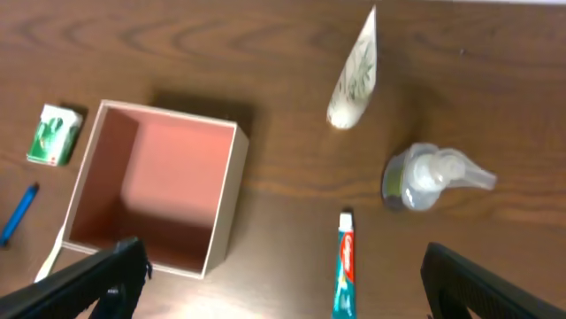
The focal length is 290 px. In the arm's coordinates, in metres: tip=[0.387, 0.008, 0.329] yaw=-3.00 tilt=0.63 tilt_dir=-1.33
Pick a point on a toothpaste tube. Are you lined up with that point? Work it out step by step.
Toothpaste tube: pixel (344, 267)
Going straight down, the gripper lands at: (297, 227)
Offset right in the picture ~ 0.065 m
Offset up in the picture ~ -0.052 m
Picture right, in the arm's axes = (cos(yaw), sin(yaw)) = (cos(-3.00), sin(-3.00)) = (-0.990, -0.141)
Picture up, in the arm's axes = (-sin(yaw), cos(yaw)) = (0.141, -0.990)
Move = offset right * picture right + offset up * picture up = 0.065 * (-0.990, -0.141) + (-0.052) * (0.141, -0.990) = (-0.072, 0.042) m
New position = tip + move = (0.387, 0.008) + (-0.072, 0.042) = (0.315, 0.050) m
Distance to move = sqrt((-0.072)**2 + 0.042**2) = 0.083 m
Lined up (within 0.02 m)? 0.083 >= 0.02, so no
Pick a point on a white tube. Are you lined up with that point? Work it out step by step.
White tube: pixel (355, 74)
Going straight down, the gripper lands at: (297, 227)
Offset right in the picture ~ 0.060 m
Offset up in the picture ~ 0.151 m
Picture right, in the arm's axes = (cos(yaw), sin(yaw)) = (cos(-3.00), sin(-3.00)) = (-0.990, -0.141)
Picture up, in the arm's axes = (-sin(yaw), cos(yaw)) = (0.141, -0.990)
Move = offset right * picture right + offset up * picture up = 0.060 * (-0.990, -0.141) + 0.151 * (0.141, -0.990) = (-0.038, -0.158) m
New position = tip + move = (0.387, 0.008) + (-0.038, -0.158) = (0.349, -0.150) m
Distance to move = sqrt((-0.038)**2 + (-0.158)**2) = 0.163 m
Lined up (within 0.02 m)? 0.163 >= 0.02, so no
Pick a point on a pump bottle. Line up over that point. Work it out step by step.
Pump bottle: pixel (429, 178)
Going straight down, the gripper lands at: (297, 227)
Offset right in the picture ~ 0.136 m
Offset up in the picture ~ 0.054 m
Picture right, in the arm's axes = (cos(yaw), sin(yaw)) = (cos(-3.00), sin(-3.00)) = (-0.990, -0.141)
Picture up, in the arm's axes = (-sin(yaw), cos(yaw)) = (0.141, -0.990)
Move = offset right * picture right + offset up * picture up = 0.136 * (-0.990, -0.141) + 0.054 * (0.141, -0.990) = (-0.127, -0.073) m
New position = tip + move = (0.387, 0.008) + (-0.127, -0.073) = (0.260, -0.065) m
Distance to move = sqrt((-0.127)**2 + (-0.073)**2) = 0.146 m
Lined up before moving (within 0.02 m)? 0.146 >= 0.02, so no
